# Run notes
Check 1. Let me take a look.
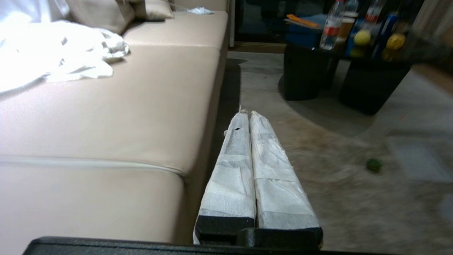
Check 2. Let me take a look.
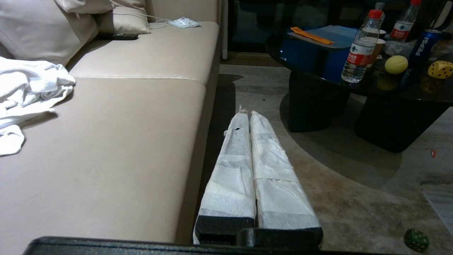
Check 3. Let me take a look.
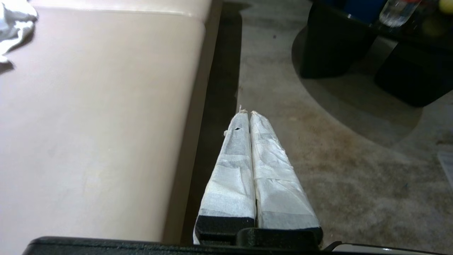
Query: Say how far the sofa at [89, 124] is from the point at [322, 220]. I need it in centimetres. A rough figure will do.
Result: 69
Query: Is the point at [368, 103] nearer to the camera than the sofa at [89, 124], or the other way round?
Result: sofa at [89, 124]
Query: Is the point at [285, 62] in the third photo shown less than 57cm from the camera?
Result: no
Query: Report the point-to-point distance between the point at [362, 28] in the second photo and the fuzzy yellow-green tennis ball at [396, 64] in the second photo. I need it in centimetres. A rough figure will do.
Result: 24
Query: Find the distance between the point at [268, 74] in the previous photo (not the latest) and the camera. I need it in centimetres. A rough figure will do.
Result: 184
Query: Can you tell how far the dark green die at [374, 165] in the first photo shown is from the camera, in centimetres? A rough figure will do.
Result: 101
